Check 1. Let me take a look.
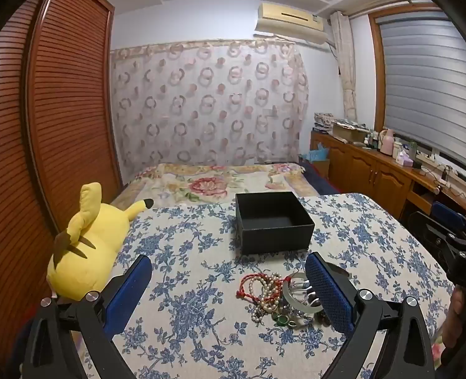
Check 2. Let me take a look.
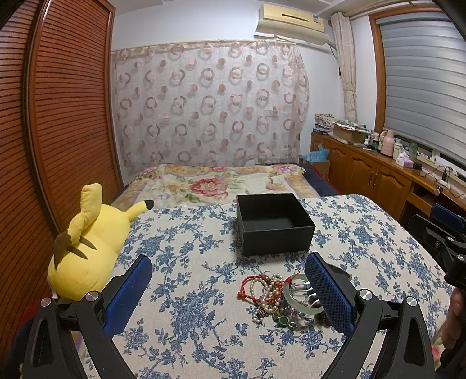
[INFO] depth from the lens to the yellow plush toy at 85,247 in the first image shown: 16.6 in
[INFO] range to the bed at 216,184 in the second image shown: 51.4 in
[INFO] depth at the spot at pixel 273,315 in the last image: 8.2 in
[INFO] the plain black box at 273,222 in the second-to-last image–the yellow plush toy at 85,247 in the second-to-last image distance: 20.9 in
